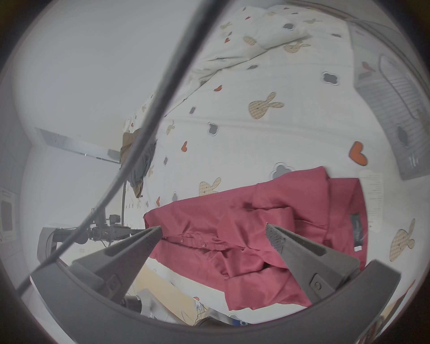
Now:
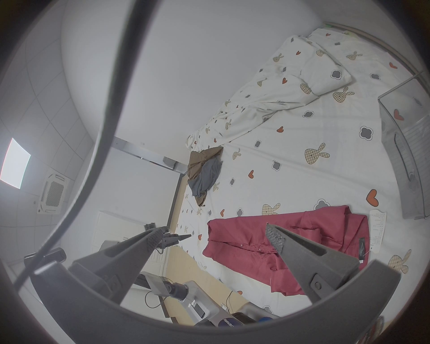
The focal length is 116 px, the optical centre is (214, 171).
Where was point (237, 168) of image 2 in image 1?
[171, 143]
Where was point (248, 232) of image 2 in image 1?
[186, 222]
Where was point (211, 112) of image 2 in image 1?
[150, 88]
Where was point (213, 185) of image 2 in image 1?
[148, 170]
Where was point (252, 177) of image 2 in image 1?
[185, 149]
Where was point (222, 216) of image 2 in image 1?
[158, 206]
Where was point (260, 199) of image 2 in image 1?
[195, 176]
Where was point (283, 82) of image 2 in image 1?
[226, 41]
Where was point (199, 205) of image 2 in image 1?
[137, 196]
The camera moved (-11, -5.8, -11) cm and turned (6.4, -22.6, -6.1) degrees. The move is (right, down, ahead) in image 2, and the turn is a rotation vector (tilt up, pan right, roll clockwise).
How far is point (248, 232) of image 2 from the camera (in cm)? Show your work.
In image 1: (186, 222)
Lens distortion: too large to triangulate
Depth by eye ~ 42.7 cm
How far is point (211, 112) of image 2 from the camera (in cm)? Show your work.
In image 1: (150, 88)
Lens distortion: too large to triangulate
Depth by eye ~ 123.4 cm
